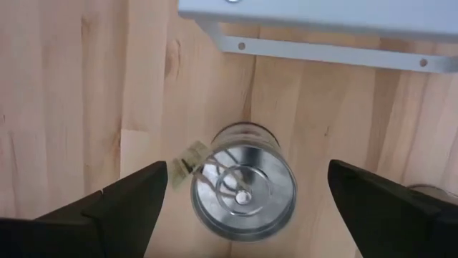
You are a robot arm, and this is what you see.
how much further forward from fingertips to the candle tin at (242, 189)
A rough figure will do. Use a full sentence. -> The axial distance from the jaws to the candle tin at (242, 189) is 0.05 m.
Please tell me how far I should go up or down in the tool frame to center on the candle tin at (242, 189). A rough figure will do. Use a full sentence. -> In the gripper's own frame, the vertical correction needed to align with the candle tin at (242, 189) is 0.04 m down.
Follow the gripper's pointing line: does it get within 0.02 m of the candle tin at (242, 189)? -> no
